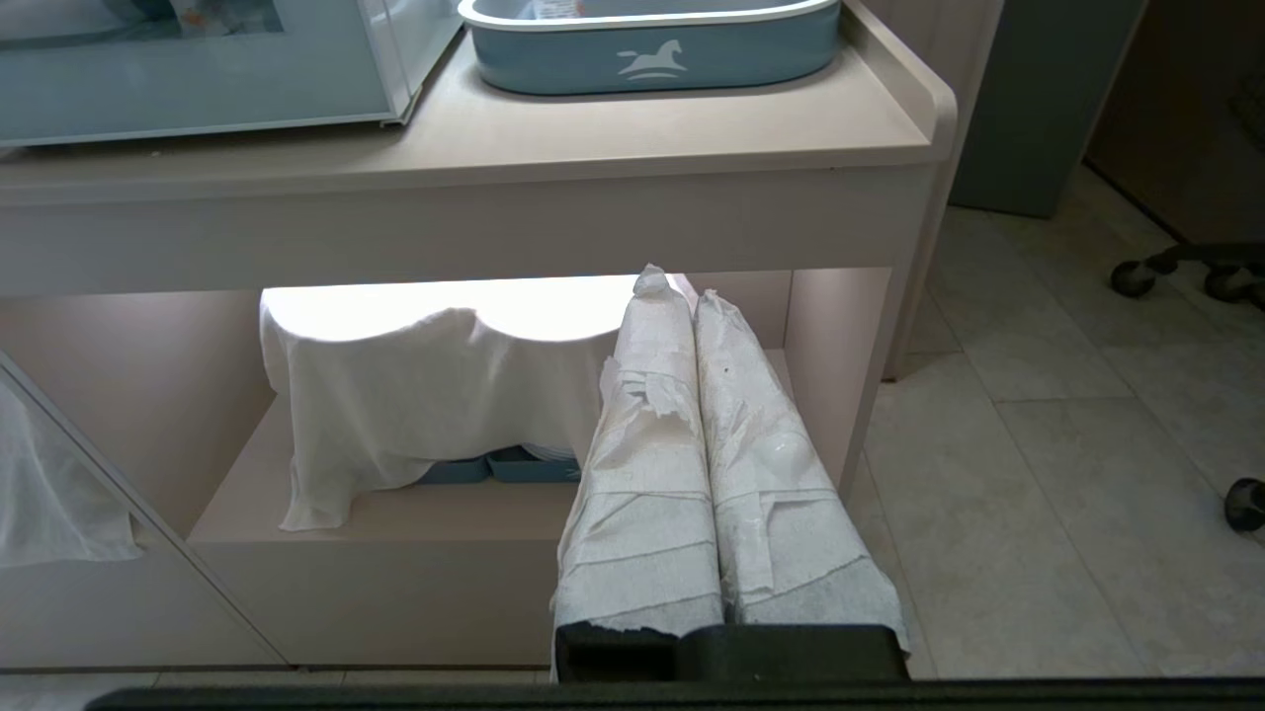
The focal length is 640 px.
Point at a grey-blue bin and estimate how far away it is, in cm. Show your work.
Pixel: (692, 42)
Opposite edges: (475, 47), (837, 47)
Size in the image = 837 - 475 = 362 px
Physical size ≈ 31.3 cm
Distance = focal length × physical size / size in the image = 640 × 31.3 / 362 = 55.3 cm
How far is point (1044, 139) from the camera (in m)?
1.816
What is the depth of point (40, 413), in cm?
66.0
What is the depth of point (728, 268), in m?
0.522
